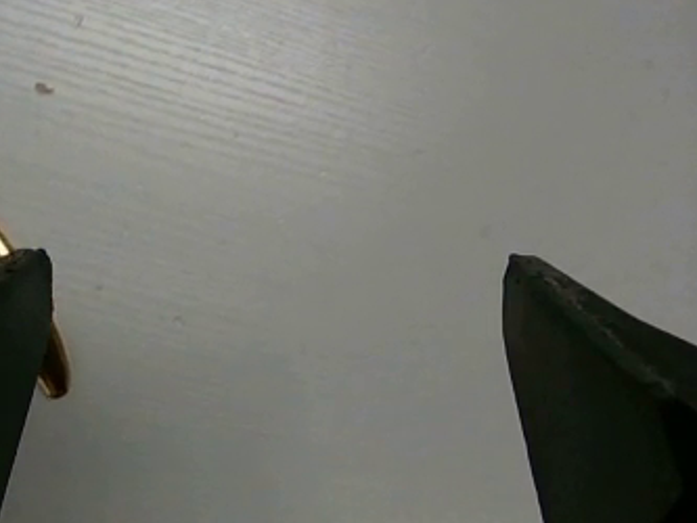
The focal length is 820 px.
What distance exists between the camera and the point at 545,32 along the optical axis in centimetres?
37.8

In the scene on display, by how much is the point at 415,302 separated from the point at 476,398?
0.179ft

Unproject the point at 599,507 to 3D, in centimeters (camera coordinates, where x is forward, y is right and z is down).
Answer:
(10.5, 3.1, 3.0)

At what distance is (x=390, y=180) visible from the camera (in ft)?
1.174

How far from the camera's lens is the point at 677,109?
0.409m

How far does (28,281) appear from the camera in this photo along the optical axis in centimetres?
13.8

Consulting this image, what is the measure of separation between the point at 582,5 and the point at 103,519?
0.309 meters

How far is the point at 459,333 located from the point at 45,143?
0.643ft

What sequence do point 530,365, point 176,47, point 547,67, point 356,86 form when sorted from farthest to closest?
point 547,67, point 356,86, point 176,47, point 530,365

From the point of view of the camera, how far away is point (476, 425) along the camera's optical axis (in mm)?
385

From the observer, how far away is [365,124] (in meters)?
0.351

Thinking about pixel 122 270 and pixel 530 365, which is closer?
pixel 530 365

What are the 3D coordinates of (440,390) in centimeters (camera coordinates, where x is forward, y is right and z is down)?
(37.6, 4.1, 5.7)

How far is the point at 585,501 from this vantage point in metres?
0.110

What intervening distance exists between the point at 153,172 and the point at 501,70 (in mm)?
164

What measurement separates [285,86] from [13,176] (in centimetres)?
11.4

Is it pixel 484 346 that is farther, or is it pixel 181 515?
pixel 484 346

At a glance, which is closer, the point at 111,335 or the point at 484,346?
the point at 111,335

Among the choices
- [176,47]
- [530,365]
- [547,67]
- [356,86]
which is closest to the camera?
[530,365]

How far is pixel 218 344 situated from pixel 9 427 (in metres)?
0.205

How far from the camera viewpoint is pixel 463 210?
0.372m

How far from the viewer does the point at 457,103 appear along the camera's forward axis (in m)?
0.366

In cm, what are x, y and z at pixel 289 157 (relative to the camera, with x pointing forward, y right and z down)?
(34.0, -2.5, -4.3)
